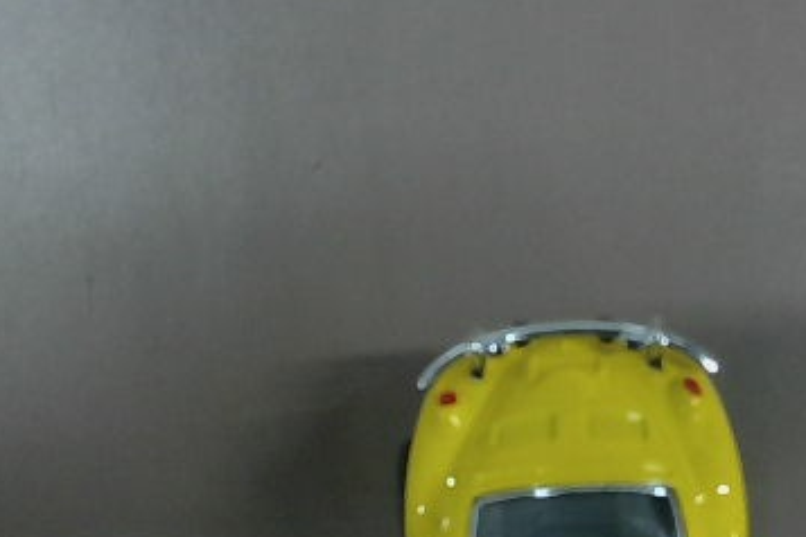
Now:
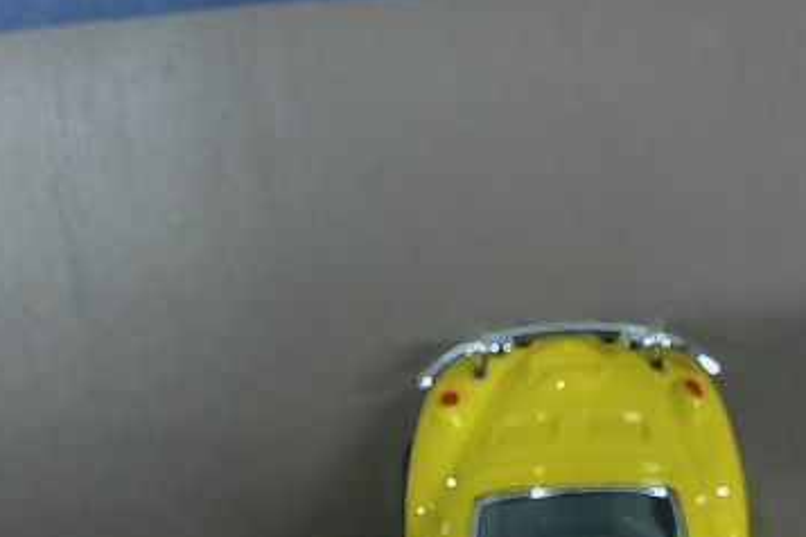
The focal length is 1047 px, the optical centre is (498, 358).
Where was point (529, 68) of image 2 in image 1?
out of view
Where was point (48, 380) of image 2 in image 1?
out of view
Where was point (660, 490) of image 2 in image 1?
moved
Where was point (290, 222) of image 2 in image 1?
out of view
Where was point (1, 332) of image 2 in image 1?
out of view
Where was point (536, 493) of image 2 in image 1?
moved
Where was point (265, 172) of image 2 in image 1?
out of view
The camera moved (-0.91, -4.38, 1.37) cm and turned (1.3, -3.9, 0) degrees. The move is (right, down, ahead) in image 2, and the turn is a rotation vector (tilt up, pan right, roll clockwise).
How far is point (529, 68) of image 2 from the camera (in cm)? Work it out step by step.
Match in image 1: out of view, so can't triangulate
Depth by eye ≈ 15.1 cm
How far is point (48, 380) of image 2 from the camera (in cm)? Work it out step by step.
Match in image 1: out of view, so can't triangulate
Depth by eye ≈ 16.2 cm
